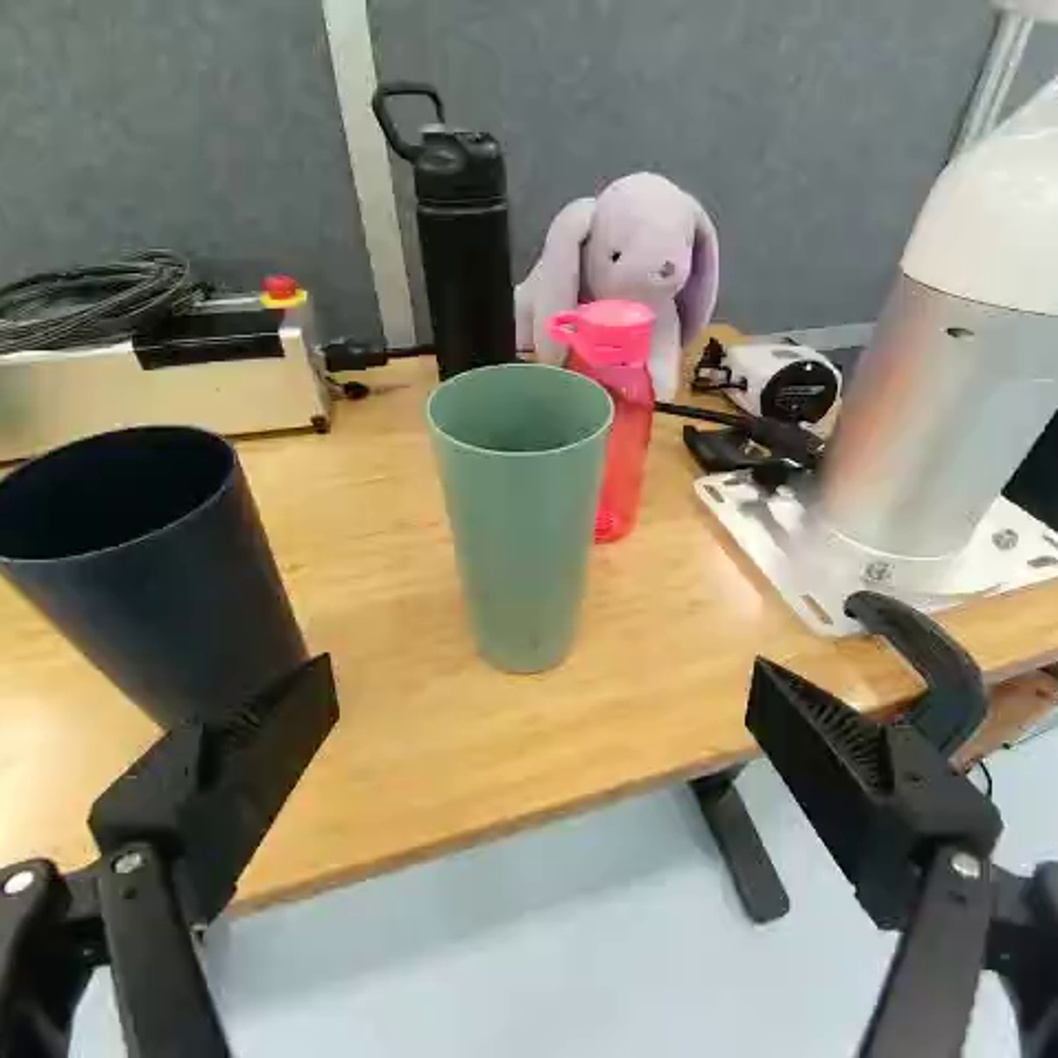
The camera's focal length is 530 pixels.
The estimated length of the green cup at [523, 538] is 17.4 cm.
A grasp on the green cup at [523, 538] requires a jaw opening of about 7.2 cm.
Between the dark cup at [162, 565] and the table, the one lying at greater depth is the table.
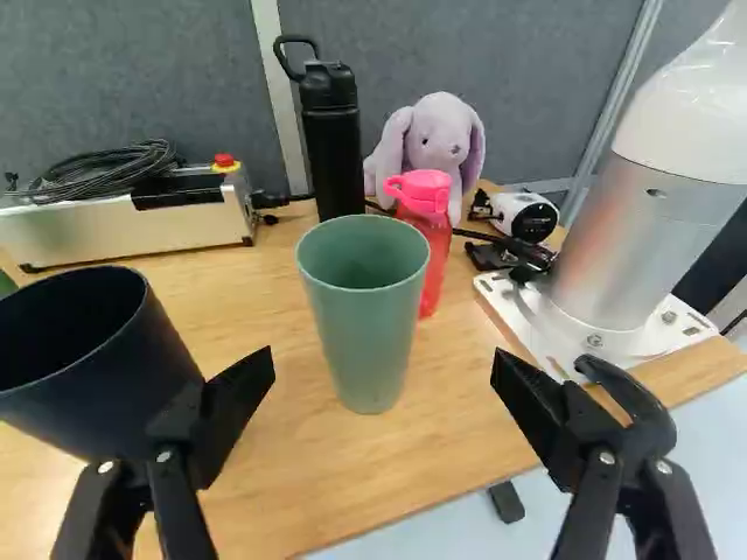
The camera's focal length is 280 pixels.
Between the green cup and the table, the one lying at greater depth is the table.
